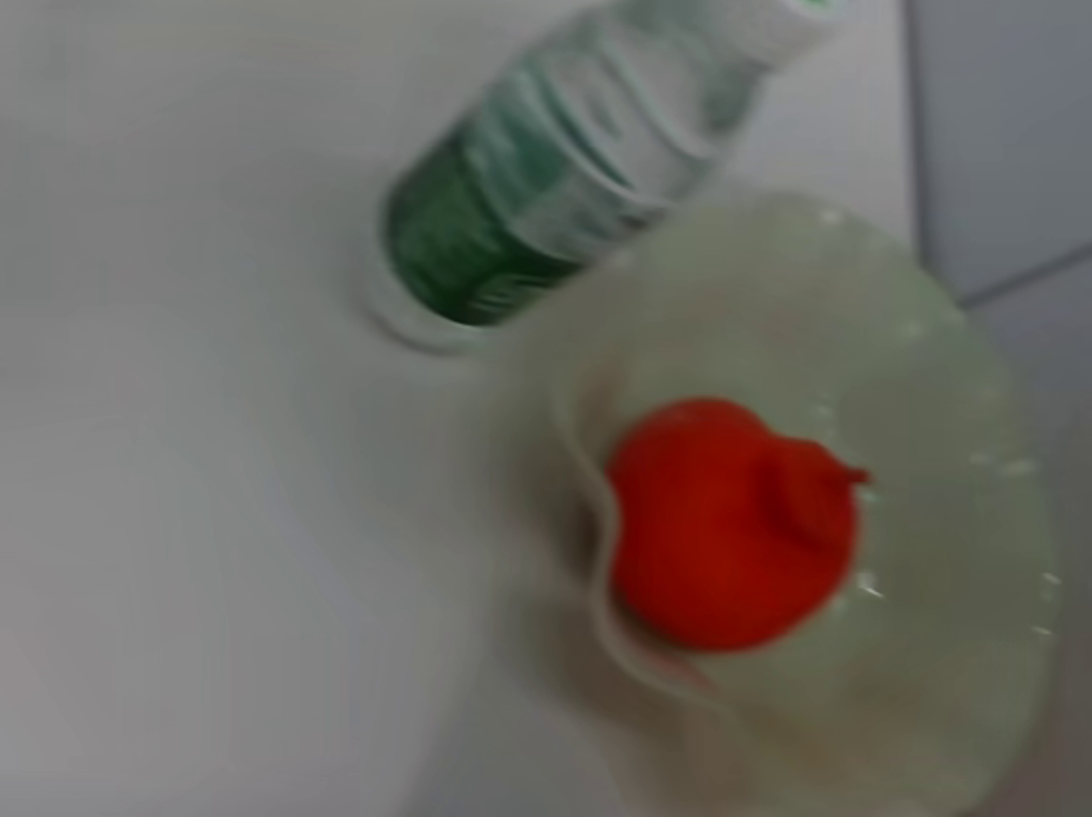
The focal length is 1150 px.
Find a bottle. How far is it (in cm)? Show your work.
Pixel: (610, 120)
Opposite edges: (539, 43), (663, 215)
Size in pixels = √((663 - 539)² + (215 - 43)²) = 212 px
Real size ≈ 5.4 cm
Depth = focal length × real size / size in pixels = 1150 × 5.4 / 212 = 29.3 cm
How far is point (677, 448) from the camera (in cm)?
36.2
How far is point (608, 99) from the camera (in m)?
0.276
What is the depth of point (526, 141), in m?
0.290
